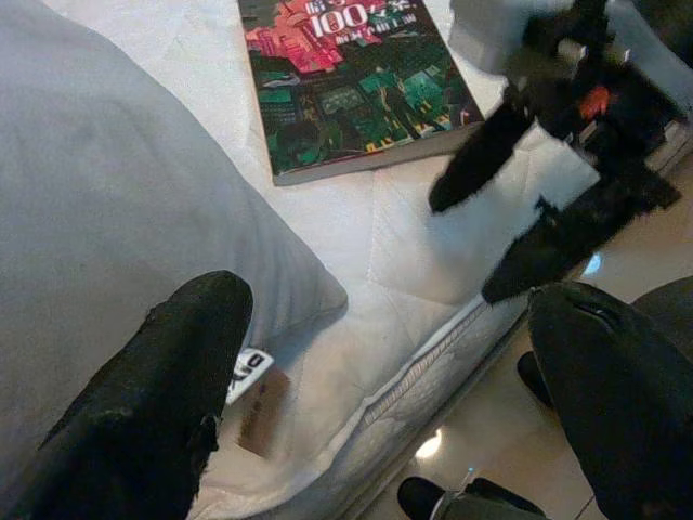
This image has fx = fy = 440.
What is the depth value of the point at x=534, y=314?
10.1 cm.
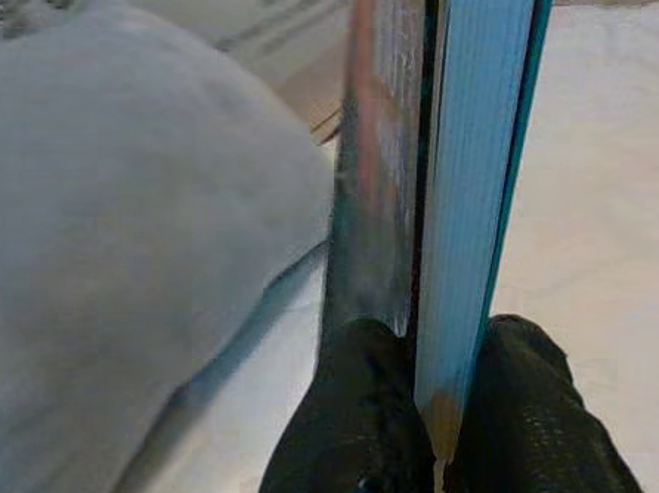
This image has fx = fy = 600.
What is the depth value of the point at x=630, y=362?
33.1 cm.
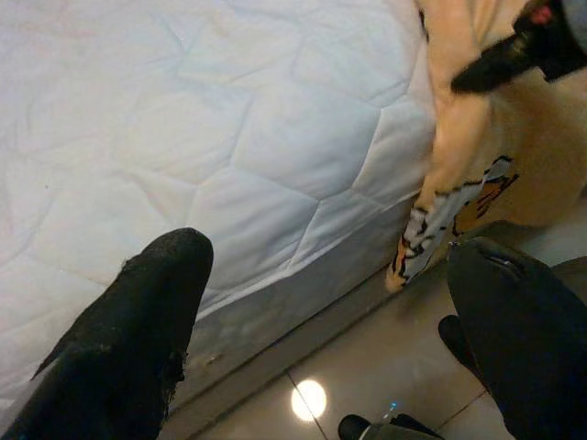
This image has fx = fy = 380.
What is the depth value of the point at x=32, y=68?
41.1 cm.
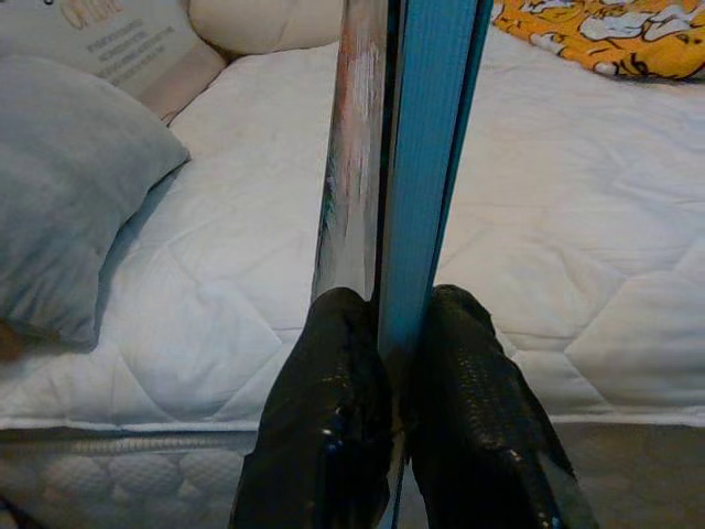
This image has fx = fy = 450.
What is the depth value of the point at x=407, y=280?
7.0 cm.
